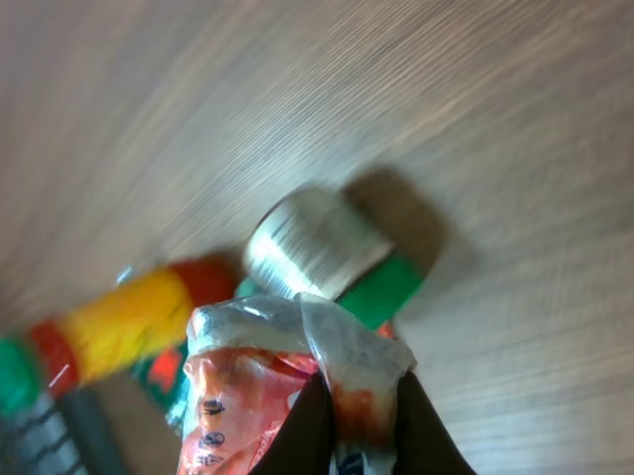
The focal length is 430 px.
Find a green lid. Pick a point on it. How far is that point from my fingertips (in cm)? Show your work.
Where the fingertips would meet: pixel (364, 393), depth ≈ 9.5 cm
Green lid: pixel (374, 298), depth ≈ 21.4 cm
Forward = object depth − fingertip depth = 21.4 − 9.5 = 11.9 cm
Right of the fingertips ≈ 0.4 cm
Down from the fingertips ≈ -0.4 cm
Distance = √(forward² + right² + down²) = √(11.9² + 0.4² + (-0.4)²) = 11.9 cm
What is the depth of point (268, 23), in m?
0.27
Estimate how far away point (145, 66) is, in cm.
34.0
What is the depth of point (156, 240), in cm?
39.0
